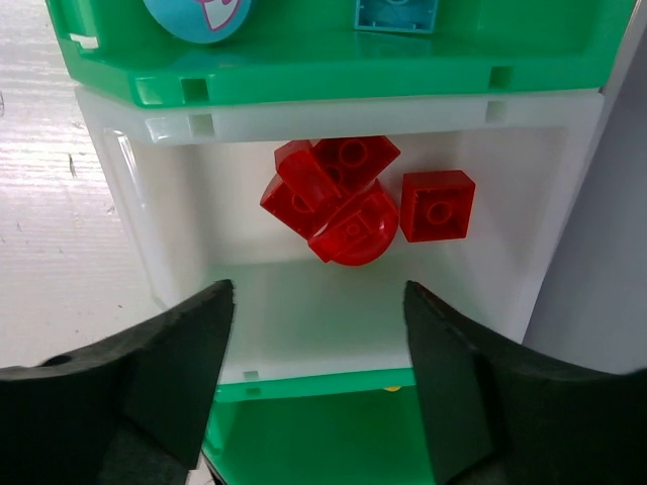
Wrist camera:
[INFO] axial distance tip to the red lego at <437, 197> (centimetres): 6.2
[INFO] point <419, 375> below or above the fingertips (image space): below
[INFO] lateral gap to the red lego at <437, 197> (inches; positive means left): -2.3
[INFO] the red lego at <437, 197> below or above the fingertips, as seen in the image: above
